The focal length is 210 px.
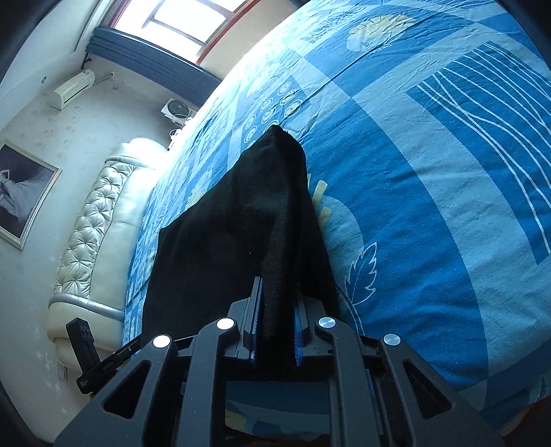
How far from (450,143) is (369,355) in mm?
128

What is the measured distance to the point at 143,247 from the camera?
0.963 m

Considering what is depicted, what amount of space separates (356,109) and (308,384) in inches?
8.94

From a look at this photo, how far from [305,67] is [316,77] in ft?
0.247

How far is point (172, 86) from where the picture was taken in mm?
2145

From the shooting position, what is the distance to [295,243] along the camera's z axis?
0.115 m

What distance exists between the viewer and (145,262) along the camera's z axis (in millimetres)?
753

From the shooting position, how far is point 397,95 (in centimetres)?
13.0

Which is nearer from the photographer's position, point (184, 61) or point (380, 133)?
point (380, 133)

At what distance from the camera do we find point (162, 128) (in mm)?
2185

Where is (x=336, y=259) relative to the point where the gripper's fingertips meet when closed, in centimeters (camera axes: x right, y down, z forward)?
(3.8, -1.8, 0.7)

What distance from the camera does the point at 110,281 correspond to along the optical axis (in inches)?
38.18

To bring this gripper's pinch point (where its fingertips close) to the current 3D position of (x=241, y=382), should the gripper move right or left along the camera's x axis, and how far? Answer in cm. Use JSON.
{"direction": "left", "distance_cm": 3.6}

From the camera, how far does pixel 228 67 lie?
2.215 m

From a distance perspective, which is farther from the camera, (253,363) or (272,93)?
(272,93)

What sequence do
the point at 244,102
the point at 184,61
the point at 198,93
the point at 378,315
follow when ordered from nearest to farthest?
the point at 378,315 → the point at 244,102 → the point at 184,61 → the point at 198,93

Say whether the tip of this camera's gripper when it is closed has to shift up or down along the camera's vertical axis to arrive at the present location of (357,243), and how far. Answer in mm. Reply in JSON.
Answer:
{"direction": "up", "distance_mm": 29}

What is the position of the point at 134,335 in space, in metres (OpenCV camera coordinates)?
(-0.556, 0.406, 0.603)

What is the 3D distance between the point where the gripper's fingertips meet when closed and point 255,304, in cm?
4.0

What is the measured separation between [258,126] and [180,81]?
2.917 m

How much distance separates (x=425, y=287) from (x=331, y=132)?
0.510 ft

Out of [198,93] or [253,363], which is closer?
[253,363]

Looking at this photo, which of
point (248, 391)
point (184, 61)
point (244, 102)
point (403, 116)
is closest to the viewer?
point (403, 116)

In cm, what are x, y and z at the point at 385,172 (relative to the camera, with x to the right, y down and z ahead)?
(7.1, -4.0, 12.5)

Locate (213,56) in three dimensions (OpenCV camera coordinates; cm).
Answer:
(-88.2, -237.1, 204.4)

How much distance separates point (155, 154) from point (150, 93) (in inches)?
62.09

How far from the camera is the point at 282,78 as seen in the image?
334 millimetres
